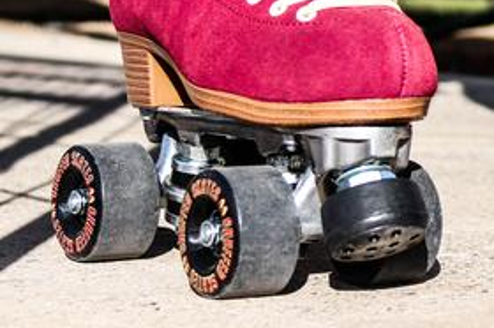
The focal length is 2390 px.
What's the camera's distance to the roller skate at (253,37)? 113.7cm
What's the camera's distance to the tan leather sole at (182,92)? 119.9cm
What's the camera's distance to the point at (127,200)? 115.8cm
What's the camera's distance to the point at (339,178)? 108.1cm
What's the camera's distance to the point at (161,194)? 118.7cm
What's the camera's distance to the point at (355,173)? 107.7cm
